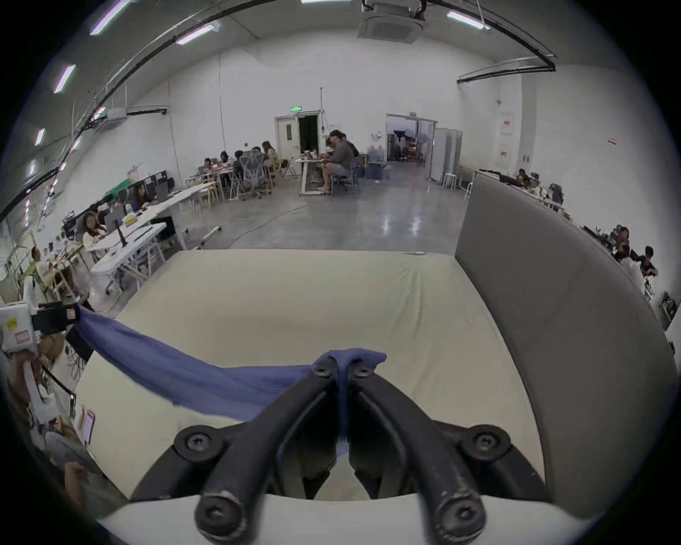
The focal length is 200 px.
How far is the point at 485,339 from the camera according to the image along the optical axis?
24.44 inches

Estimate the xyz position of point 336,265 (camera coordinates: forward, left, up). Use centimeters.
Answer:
(104.1, 2.1, 3.7)

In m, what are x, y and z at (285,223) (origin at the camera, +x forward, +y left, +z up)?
(2.862, 0.818, 0.732)

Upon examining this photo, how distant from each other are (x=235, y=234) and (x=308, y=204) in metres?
1.457

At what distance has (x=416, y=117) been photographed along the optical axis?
4.873 meters

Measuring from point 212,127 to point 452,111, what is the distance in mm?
8132

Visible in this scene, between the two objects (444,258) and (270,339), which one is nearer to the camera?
(270,339)

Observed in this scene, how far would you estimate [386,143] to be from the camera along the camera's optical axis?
548.1 centimetres

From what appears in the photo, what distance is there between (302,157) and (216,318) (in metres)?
3.841

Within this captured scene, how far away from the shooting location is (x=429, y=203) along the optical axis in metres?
3.786

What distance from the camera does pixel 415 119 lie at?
4947 millimetres

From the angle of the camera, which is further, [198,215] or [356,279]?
[198,215]

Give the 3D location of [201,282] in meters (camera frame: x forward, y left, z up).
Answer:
(0.930, 0.753, -0.052)

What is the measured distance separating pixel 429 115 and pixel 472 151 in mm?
1994

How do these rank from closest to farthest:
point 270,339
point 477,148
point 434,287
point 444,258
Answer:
1. point 270,339
2. point 434,287
3. point 444,258
4. point 477,148

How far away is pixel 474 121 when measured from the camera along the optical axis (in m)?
4.571

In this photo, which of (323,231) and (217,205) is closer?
(323,231)

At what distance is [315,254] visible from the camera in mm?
1131

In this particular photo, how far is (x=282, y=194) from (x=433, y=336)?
4.305 meters

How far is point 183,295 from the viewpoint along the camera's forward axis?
0.841 meters

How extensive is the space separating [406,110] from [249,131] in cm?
509.0

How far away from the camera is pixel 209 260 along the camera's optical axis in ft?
3.611

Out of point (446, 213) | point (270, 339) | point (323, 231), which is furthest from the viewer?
point (446, 213)
